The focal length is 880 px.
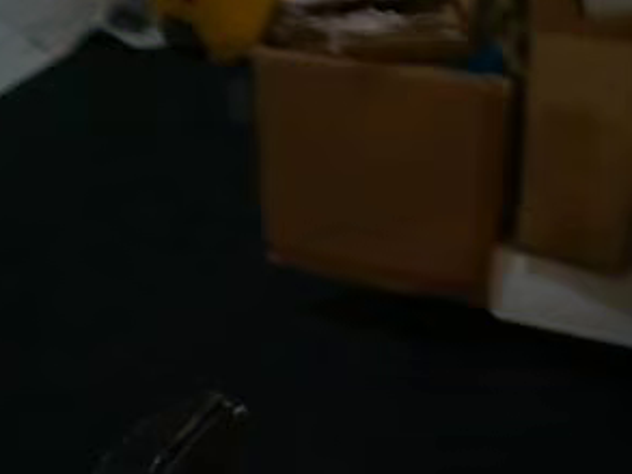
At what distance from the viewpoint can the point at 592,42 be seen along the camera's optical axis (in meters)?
0.681

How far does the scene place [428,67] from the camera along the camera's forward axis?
74.8 cm

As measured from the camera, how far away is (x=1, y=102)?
4.067 feet

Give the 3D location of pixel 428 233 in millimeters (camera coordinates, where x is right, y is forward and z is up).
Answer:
(103, 806, 2)

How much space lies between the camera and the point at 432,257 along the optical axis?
816 mm

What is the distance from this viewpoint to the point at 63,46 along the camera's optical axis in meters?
1.243

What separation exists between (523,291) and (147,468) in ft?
2.445

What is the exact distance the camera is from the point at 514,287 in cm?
80.2

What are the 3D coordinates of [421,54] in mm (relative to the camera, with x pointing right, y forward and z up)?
(90, 747, 152)

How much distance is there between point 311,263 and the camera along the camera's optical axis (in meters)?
0.873

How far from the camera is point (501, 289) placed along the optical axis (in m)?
0.810

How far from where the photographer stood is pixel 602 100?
0.687m

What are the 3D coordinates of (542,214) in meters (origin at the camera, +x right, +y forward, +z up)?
(0.197, 0.753, 0.020)
